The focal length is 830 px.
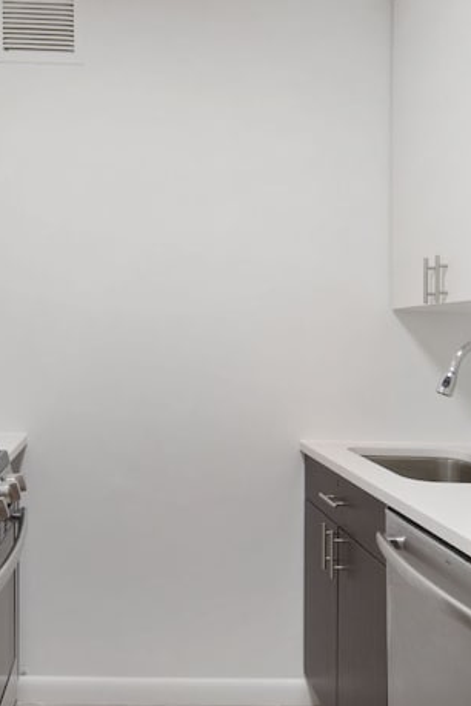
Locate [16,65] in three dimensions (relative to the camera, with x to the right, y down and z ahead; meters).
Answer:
(-0.73, -0.96, 2.76)

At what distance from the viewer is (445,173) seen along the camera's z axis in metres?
2.46

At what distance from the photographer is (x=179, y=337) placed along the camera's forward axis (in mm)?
2855

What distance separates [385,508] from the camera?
2.00 metres

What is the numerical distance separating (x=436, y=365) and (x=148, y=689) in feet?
4.89

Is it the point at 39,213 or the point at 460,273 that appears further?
the point at 39,213

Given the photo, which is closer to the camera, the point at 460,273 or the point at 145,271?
the point at 460,273

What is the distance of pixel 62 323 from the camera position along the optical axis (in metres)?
2.78

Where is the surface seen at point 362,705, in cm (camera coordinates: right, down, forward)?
(32, 90, 214)

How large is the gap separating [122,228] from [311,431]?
96cm

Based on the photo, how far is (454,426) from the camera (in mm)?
2994

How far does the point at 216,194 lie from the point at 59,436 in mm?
981

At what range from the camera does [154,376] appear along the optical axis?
2838mm

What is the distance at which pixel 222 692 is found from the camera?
282 centimetres

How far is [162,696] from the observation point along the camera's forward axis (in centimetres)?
278

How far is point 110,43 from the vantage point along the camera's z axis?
9.23 ft

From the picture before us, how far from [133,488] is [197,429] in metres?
0.30

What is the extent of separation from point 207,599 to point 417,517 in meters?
1.32

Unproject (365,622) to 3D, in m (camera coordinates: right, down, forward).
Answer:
(0.32, 0.68, 2.13)

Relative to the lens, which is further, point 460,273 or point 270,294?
point 270,294

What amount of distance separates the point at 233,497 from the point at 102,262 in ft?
3.03
